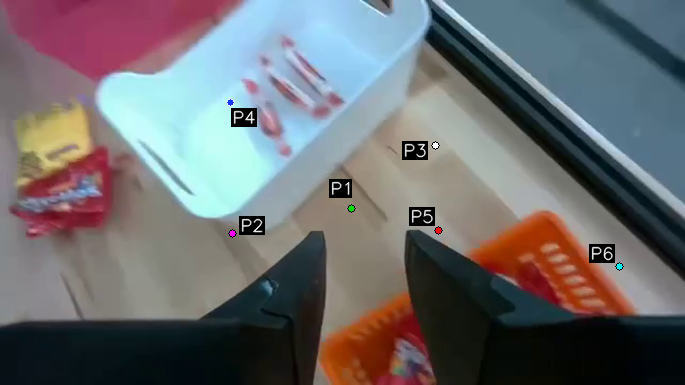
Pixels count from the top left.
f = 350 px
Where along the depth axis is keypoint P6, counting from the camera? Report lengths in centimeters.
23.3
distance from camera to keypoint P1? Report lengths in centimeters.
26.7
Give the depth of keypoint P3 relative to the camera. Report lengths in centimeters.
27.5
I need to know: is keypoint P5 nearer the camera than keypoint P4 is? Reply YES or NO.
YES
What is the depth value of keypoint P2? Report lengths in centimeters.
27.1
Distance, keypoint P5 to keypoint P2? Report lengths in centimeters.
15.6
